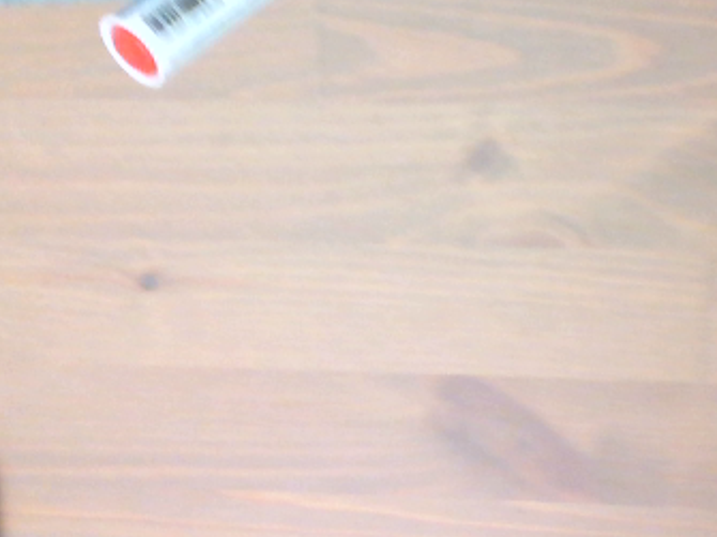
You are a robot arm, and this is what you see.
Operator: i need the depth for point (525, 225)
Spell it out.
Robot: thirty-nine centimetres
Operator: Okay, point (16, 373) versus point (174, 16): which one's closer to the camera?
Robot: point (174, 16)
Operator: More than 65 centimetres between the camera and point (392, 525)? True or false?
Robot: false
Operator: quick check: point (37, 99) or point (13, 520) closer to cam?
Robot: point (37, 99)
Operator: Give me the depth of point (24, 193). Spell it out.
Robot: forty-two centimetres
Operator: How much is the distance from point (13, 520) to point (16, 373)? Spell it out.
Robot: six centimetres
